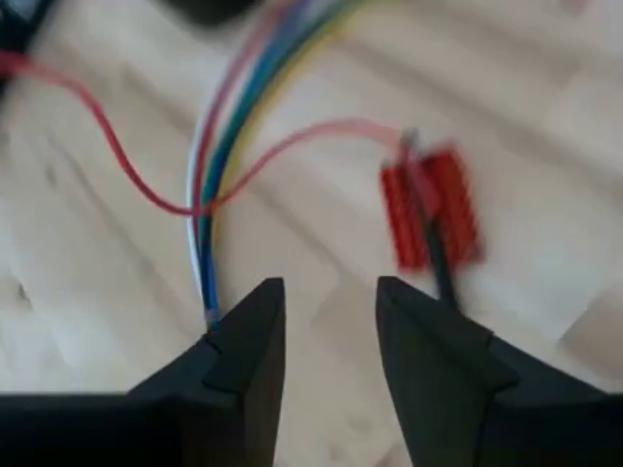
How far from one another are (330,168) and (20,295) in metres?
0.337

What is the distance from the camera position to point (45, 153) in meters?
0.454

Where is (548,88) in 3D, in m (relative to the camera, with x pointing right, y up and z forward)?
(0.126, 0.078, 0.252)

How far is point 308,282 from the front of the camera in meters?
0.298

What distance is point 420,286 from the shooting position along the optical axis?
0.265m

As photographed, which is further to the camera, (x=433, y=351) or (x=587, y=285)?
(x=587, y=285)

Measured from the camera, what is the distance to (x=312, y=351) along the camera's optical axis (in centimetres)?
28.9

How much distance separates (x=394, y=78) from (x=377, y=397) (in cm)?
19.3

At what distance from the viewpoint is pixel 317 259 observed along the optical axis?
29.8cm

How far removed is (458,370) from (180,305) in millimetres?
299

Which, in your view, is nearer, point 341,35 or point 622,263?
point 622,263

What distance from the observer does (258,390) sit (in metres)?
0.070

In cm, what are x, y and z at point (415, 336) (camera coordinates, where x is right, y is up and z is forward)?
(1.8, -1.8, 8.3)

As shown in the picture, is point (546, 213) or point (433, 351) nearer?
point (433, 351)

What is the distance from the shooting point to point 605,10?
0.245 metres

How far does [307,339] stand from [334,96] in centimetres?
16.0

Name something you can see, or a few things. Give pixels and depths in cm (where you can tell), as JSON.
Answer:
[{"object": "small red block", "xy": [456, 203], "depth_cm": 24.8}, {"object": "thin red wire", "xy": [118, 151]}]

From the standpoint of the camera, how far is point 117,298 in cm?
37.4
